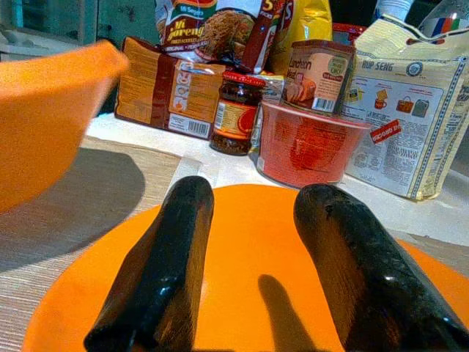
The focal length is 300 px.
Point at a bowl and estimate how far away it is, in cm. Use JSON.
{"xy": [306, 147], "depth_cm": 30.9}
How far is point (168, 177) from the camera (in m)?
0.282
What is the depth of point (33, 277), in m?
0.132
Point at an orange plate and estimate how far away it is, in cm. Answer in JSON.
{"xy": [262, 303], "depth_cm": 14.1}
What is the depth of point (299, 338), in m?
0.126
